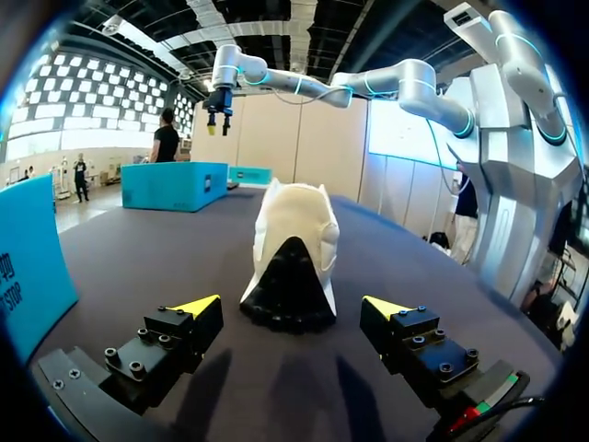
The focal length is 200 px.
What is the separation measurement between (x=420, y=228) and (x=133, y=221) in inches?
119.32

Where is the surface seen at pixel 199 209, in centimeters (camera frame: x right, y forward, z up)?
(-27.7, 52.7, 4.6)

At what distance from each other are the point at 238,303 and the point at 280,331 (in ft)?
0.182

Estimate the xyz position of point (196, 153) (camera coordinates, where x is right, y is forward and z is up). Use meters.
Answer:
(-1.422, 2.475, 1.056)

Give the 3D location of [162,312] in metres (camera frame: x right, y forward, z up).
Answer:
(-0.060, 0.068, -0.040)

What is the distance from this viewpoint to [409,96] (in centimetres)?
38.7

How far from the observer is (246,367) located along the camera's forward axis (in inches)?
4.43

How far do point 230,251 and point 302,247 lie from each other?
0.193 m

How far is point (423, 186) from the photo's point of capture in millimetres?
2243

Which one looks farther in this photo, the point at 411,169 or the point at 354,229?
the point at 411,169

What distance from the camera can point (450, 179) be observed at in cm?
217.6

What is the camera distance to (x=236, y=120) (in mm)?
2252

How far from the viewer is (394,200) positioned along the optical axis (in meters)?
2.318

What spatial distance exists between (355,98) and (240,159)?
5.457 feet

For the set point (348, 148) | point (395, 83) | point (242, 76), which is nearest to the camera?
point (395, 83)

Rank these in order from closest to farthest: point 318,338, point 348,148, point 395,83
point 318,338, point 395,83, point 348,148

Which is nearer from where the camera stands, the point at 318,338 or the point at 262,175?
the point at 318,338

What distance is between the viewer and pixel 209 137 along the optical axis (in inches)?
93.61

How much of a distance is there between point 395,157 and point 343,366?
6.891ft

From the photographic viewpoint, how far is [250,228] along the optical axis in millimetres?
416

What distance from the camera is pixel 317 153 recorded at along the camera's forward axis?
2213 mm

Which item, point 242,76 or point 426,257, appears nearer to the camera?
point 426,257

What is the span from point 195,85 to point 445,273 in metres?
7.604
